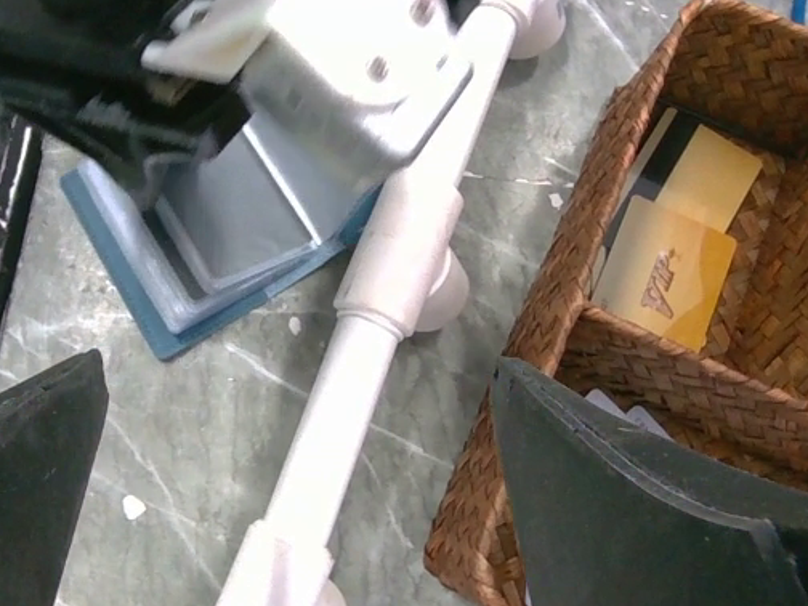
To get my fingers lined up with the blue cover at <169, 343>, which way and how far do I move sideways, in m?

0.063 meters left.

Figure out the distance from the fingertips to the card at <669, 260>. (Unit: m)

About 0.250 meters straight-line.

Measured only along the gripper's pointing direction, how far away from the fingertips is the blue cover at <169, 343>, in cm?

The blue cover at <169, 343> is 10.3 centimeters ahead.

